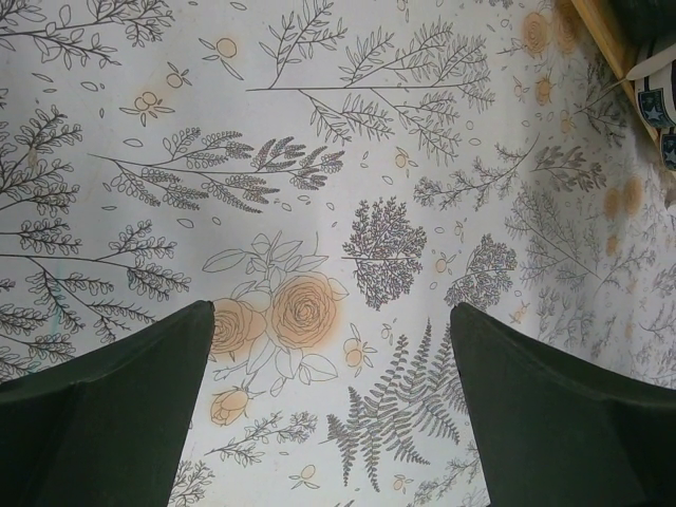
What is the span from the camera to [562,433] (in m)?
0.08

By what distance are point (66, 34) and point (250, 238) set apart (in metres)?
0.10

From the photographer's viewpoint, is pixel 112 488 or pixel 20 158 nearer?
pixel 112 488

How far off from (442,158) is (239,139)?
127mm

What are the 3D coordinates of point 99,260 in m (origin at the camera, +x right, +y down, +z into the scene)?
(-0.094, 0.000, 0.159)

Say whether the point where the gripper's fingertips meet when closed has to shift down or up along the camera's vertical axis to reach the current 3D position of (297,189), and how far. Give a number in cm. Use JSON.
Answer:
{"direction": "up", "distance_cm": 5.3}

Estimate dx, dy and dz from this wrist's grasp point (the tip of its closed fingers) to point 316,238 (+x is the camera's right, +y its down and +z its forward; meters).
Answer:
(-0.008, -0.029, 0.060)

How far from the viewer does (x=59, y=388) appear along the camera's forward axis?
2.85 inches

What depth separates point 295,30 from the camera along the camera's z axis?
0.19 meters

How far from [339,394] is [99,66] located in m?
0.19

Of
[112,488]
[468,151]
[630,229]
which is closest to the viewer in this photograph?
[112,488]

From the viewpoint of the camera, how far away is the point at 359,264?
226mm

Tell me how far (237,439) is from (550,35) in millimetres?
335

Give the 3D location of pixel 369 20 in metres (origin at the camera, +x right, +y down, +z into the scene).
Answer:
(0.015, -0.124, 0.211)

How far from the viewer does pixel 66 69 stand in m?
0.15

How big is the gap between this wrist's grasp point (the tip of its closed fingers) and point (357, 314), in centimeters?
8.2

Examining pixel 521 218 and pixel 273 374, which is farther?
pixel 521 218

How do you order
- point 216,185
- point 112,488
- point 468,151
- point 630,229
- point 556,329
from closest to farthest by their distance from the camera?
point 112,488
point 216,185
point 468,151
point 556,329
point 630,229

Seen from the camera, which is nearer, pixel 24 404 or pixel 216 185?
pixel 24 404

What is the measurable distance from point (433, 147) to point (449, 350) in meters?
0.13

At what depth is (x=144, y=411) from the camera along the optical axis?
9.6 cm

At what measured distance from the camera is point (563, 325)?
34.9 centimetres

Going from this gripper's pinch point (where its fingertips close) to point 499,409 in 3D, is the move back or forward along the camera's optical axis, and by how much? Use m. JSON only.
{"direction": "back", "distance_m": 0.044}

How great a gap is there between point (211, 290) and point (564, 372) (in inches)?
5.68

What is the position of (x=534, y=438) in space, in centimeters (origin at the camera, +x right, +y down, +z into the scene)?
(4.1, 3.8, 8.7)

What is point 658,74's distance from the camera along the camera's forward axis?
314mm

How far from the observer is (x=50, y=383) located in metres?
0.07
